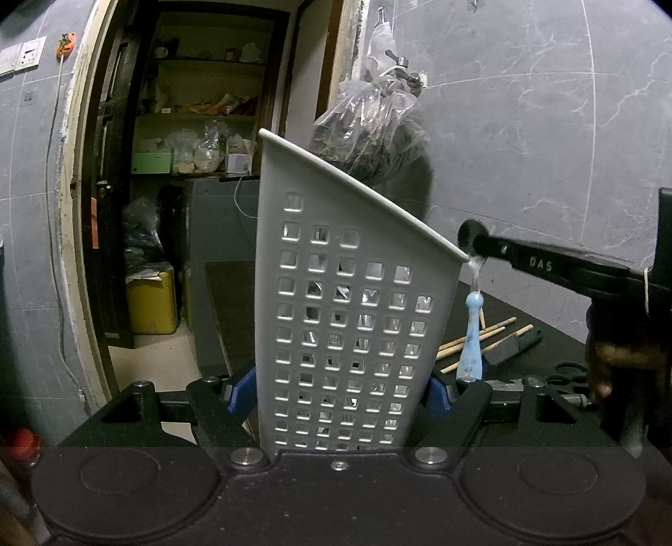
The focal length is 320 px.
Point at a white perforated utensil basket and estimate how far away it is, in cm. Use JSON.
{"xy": [348, 302], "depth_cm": 10.0}
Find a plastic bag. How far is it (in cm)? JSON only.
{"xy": [369, 125], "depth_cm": 52.2}
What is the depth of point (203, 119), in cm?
159.5
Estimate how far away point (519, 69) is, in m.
0.408
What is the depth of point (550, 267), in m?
0.158
